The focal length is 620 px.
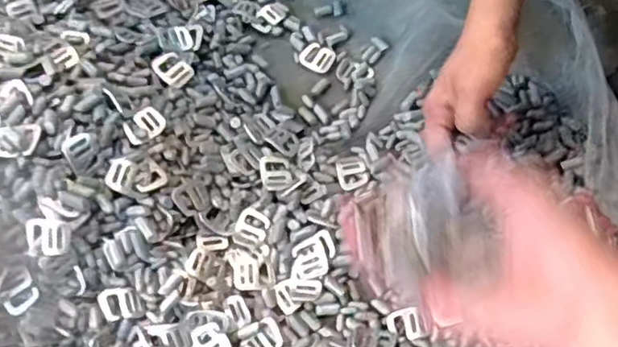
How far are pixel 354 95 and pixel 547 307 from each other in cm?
36.7

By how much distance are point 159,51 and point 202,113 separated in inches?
2.90

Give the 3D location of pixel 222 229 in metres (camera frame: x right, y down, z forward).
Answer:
(-0.072, 0.047, 0.523)

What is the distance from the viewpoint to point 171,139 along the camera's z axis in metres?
0.535

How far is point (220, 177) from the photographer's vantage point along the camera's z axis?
54.0 cm

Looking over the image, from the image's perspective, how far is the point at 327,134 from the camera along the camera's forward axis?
57.6cm

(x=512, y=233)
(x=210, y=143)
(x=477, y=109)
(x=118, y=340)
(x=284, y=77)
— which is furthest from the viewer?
(x=284, y=77)

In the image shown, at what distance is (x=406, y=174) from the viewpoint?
0.541 m

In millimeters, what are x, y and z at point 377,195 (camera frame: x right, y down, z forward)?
(59, 19, 533)

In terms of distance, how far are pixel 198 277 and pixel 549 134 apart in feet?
1.057

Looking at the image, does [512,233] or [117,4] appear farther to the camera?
[117,4]

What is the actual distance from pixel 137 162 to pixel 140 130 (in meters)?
0.034

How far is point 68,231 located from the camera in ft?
1.555

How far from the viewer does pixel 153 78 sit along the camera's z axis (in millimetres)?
568

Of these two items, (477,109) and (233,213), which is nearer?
(477,109)

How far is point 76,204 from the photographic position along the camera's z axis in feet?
1.544

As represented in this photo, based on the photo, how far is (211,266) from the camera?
51.2 cm

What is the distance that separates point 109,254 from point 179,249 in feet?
0.175

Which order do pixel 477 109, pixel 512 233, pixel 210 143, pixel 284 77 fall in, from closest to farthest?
pixel 512 233 < pixel 477 109 < pixel 210 143 < pixel 284 77

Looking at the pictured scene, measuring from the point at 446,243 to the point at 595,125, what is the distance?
25.9 cm

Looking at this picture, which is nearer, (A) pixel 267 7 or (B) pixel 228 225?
(B) pixel 228 225

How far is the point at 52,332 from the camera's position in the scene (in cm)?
48.5

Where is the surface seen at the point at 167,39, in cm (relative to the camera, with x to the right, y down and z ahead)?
(-13.1, -12.4, 59.0)
